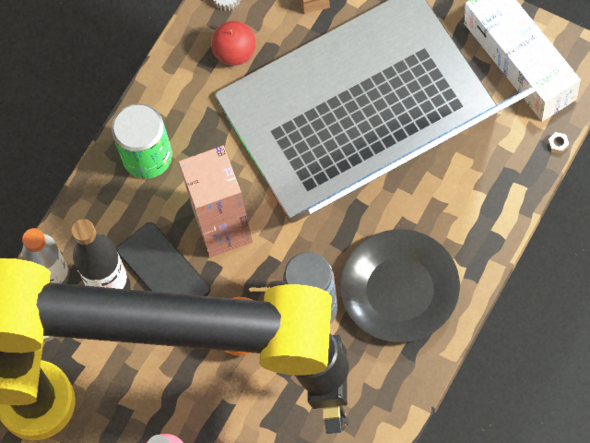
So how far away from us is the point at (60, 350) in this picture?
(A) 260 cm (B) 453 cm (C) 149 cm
(A)
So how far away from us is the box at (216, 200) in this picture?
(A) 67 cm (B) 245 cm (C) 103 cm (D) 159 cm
(B)
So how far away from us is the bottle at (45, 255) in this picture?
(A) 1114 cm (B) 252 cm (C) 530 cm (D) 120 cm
(B)
